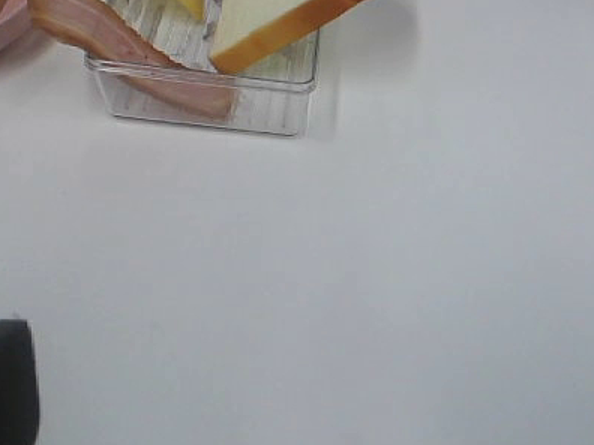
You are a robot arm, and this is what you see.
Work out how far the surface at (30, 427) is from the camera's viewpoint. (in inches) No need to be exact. 5
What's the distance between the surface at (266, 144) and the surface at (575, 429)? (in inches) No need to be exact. 9
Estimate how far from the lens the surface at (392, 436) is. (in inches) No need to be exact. 14
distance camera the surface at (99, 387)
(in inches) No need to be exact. 14
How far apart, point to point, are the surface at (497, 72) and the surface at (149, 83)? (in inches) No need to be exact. 9
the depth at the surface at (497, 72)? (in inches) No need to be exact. 20
